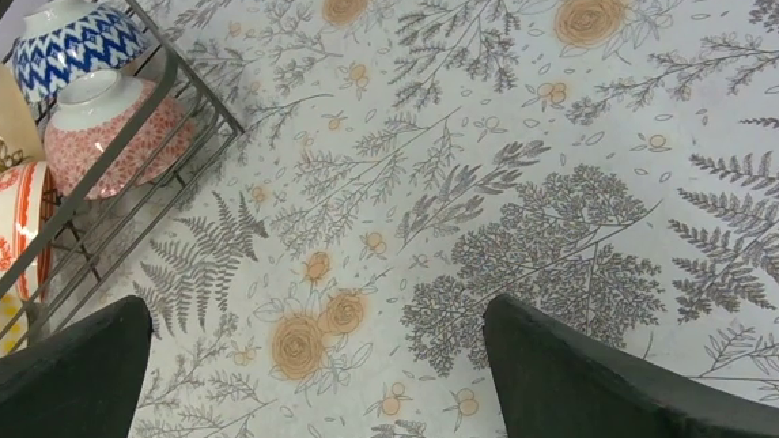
### Is more or less of the blue-white zigzag bowl seen at (83, 38) found on the photo's left half than on its right half?
a) less
b) more
b

### Where would you grab the blue-white zigzag bowl seen at (83, 38), its right or left side, to pull it in toward the middle of the image?
a) left
b) right
b

### Suppose I mirror this picture across its horizontal axis. Would the dish rack seen at (75, 283) then appear on the right or left?
a) right
b) left
b

